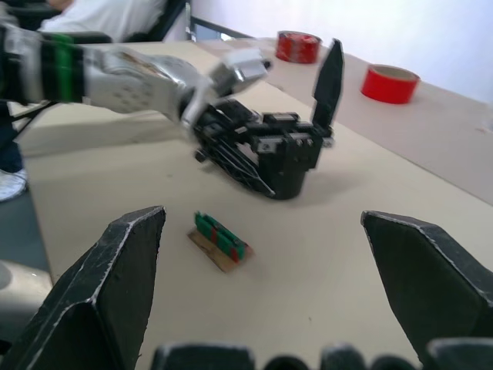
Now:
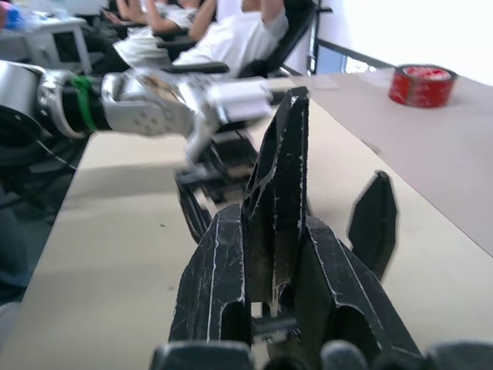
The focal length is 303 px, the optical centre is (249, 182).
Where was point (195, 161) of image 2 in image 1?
moved
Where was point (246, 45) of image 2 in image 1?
[126, 17]
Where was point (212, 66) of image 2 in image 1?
[93, 36]
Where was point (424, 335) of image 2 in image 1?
[347, 173]
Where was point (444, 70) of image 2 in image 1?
[311, 35]
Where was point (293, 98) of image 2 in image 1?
moved
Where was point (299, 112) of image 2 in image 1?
moved
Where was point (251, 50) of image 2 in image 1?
[131, 22]
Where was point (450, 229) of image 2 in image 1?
[342, 126]
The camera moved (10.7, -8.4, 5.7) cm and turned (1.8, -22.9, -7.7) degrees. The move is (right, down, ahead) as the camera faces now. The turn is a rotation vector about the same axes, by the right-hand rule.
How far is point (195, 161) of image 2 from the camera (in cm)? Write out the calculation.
In image 1: it moved, so can't triangulate
Depth ~ 26.5 cm
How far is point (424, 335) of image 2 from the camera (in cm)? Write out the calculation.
In image 1: (347, 173)
Lens distortion: small
With the camera's turn undone = (347, 173) rotated by (-1.8, 22.9, 7.7) degrees = (510, 208)
Disparity in y = 208 - 335 = -127 px
Pixels from centre = 208 - 182 = 26 px
Depth = (focal length * move down - pixels from centre * move ahead) / disparity = (303 * (-8.4) - 26 * 5.7) / (-127) = (-2545.2 - 148.2) / (-127) = -2693.4 / (-127) = 21.2 cm
